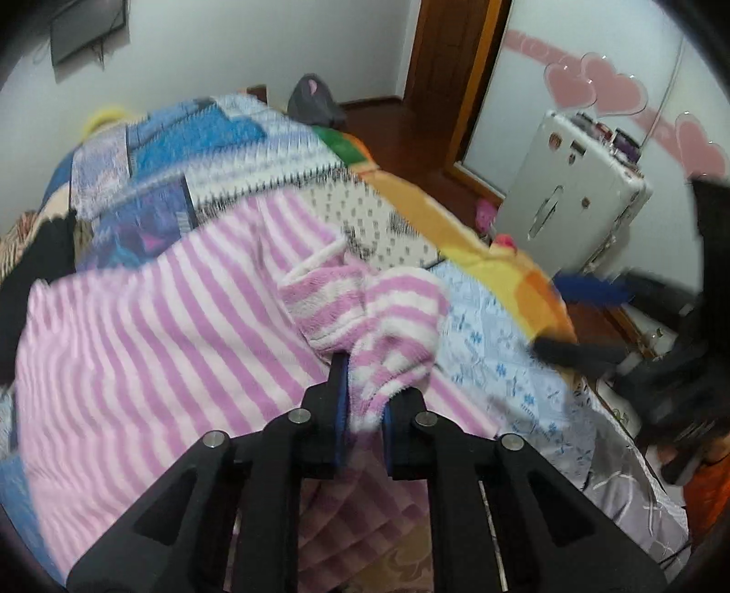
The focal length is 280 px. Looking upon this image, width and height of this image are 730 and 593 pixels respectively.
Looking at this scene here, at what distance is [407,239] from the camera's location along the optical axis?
0.319 m

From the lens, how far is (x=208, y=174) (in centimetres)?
31.2

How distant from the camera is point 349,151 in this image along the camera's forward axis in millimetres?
430

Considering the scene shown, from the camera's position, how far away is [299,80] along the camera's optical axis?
4.310 feet

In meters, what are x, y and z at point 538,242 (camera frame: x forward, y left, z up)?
(0.791, -0.567, 0.171)

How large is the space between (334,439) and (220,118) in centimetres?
57.8

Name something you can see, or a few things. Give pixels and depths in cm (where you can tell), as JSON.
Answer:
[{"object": "pink-striped pants", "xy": [150, 329]}, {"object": "patchwork bed", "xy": [502, 329], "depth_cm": 24.9}]

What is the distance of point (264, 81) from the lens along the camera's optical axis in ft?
3.922

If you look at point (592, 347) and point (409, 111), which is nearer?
point (592, 347)

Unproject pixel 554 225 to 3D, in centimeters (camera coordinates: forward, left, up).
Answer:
(70.8, -58.0, 21.2)

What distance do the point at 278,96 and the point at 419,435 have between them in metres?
1.863

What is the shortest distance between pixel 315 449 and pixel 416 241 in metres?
0.283

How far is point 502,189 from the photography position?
117.6cm

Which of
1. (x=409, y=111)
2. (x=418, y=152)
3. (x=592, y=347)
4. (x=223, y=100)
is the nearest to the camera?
(x=592, y=347)

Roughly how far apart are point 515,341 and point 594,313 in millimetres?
1164

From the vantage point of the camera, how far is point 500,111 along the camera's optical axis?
3.044ft

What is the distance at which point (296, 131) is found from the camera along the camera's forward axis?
1.331 ft

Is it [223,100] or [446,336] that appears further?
[223,100]
